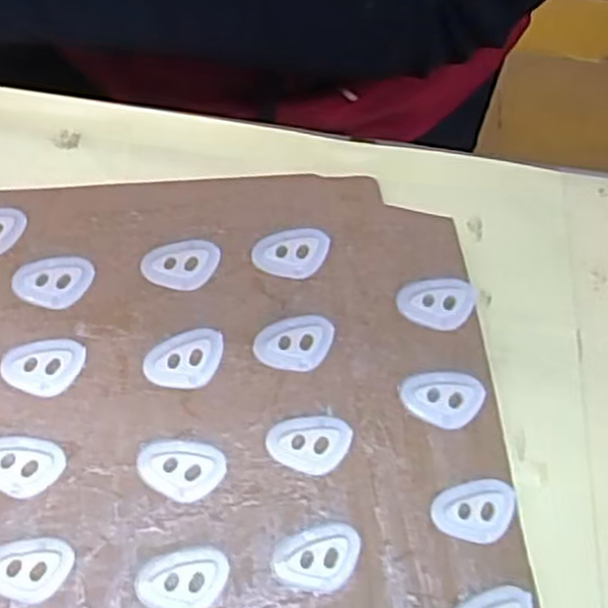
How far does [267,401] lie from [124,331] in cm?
5.1

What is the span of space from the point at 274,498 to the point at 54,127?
0.147 m

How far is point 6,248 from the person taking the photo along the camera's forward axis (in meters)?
0.253

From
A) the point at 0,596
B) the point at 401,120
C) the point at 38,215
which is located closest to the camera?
the point at 0,596

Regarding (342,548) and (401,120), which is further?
(401,120)

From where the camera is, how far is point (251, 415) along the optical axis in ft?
0.831

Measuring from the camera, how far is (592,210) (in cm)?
29.4

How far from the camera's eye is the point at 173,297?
25.9 cm

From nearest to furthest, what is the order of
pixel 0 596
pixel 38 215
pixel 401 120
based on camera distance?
pixel 0 596 → pixel 38 215 → pixel 401 120

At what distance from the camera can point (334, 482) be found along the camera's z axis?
0.252 meters

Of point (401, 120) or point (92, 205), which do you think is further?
point (401, 120)

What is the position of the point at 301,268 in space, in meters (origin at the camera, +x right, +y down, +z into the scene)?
(-0.002, -0.013, 0.267)

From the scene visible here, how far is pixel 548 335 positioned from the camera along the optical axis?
0.281 meters

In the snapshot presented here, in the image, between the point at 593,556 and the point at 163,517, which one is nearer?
the point at 163,517

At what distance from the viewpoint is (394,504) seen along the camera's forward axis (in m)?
0.255

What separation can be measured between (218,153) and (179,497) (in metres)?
0.116

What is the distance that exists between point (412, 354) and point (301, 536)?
6.7cm

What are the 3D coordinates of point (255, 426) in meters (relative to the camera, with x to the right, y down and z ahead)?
(-0.016, 0.037, 0.253)

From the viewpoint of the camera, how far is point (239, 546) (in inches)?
9.57

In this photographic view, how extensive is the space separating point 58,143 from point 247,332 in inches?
3.79

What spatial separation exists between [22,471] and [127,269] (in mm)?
70

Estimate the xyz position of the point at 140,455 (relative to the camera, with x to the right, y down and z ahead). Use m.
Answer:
(-0.051, 0.046, 0.244)

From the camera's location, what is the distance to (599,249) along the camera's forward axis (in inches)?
11.45
